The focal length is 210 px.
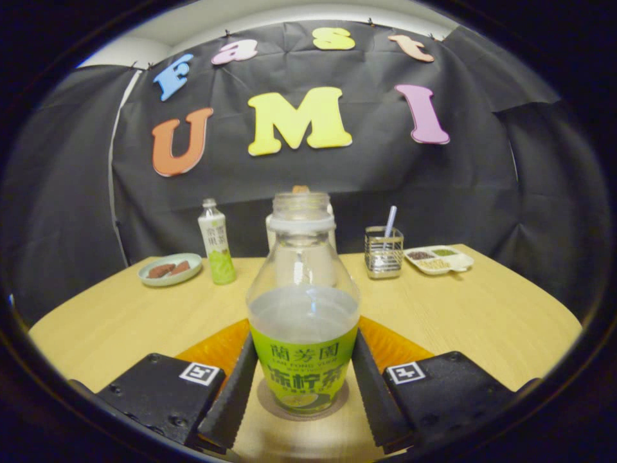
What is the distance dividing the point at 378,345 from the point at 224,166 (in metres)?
0.70

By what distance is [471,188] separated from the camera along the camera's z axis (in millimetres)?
564

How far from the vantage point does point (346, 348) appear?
94 mm

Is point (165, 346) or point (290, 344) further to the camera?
point (165, 346)

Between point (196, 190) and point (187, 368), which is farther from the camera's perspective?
point (196, 190)

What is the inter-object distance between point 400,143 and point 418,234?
1.151 ft

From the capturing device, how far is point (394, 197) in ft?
1.99

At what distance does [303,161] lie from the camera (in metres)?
0.61

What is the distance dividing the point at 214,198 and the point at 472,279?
770 millimetres

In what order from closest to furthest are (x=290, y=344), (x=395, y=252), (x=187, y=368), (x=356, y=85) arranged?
(x=187, y=368) → (x=290, y=344) → (x=395, y=252) → (x=356, y=85)

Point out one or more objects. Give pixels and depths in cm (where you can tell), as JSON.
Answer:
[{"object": "plate", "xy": [169, 268], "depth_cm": 47.6}, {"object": "orange mat", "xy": [398, 344], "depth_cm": 9.2}, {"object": "white divided tray", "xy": [439, 259], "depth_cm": 41.8}, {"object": "small green-labelled bottle", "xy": [216, 247], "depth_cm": 40.1}, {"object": "wire holder", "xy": [384, 253]}, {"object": "wooden table", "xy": [487, 315]}]

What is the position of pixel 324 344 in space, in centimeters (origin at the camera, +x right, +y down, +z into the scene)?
(0.8, 6.2, 8.5)

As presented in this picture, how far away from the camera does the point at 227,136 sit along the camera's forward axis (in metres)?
0.60

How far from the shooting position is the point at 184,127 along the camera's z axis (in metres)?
0.60

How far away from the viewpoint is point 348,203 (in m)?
0.62

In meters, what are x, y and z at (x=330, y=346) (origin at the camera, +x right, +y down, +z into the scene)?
(0.011, 0.065, 0.086)

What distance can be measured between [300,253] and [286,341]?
0.05 metres

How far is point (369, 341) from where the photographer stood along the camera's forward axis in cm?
10.0
